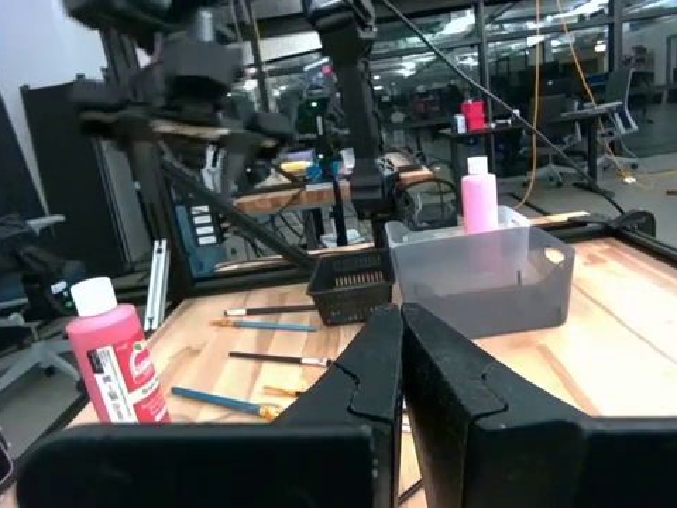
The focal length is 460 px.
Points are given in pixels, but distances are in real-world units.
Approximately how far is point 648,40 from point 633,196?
1.747 meters

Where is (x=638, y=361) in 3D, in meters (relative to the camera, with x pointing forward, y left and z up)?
(0.407, -0.277, -0.100)

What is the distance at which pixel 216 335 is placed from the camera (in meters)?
0.632

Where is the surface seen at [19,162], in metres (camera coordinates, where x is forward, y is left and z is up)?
(3.218, 2.149, 0.614)

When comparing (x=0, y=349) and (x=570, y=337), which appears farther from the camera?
(x=0, y=349)

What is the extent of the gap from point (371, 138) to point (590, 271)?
1.213 ft

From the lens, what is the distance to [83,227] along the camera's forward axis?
3.643 m

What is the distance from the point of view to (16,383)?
100.28 inches

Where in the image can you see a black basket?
(346, 288)

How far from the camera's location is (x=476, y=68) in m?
4.562

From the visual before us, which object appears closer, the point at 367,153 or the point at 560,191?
the point at 367,153

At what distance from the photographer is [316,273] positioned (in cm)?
65.3

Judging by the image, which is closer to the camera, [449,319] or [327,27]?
[449,319]

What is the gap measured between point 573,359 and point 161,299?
0.580 m

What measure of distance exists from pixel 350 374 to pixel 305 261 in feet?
2.341

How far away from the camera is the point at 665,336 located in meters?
0.437

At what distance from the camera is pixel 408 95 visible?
438.6 centimetres

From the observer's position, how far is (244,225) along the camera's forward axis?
2.508ft
